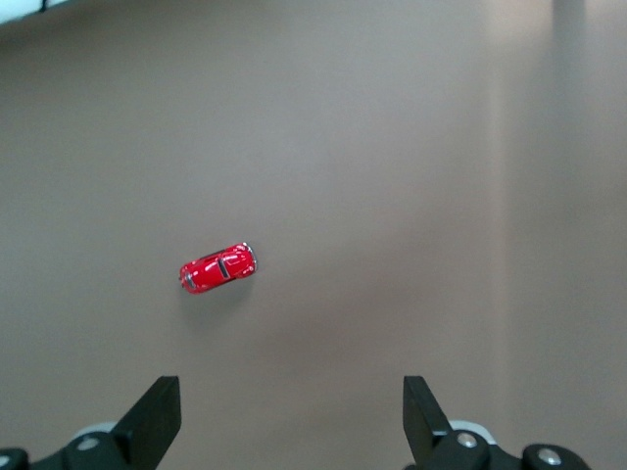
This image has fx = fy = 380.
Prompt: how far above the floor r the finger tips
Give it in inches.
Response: ~15.4 inches

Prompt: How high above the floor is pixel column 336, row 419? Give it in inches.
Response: ~0.0 inches

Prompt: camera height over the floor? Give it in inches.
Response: ~21.5 inches

